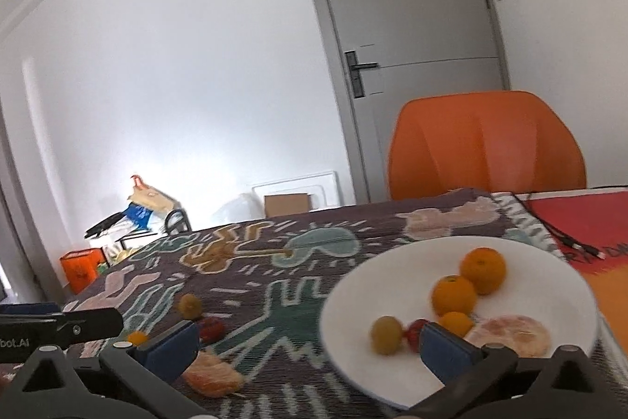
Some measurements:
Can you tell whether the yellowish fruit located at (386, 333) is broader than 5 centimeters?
No.
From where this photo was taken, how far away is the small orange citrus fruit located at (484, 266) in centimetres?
26.0 centimeters.
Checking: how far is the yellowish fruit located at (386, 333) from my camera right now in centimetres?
23.9 centimeters.
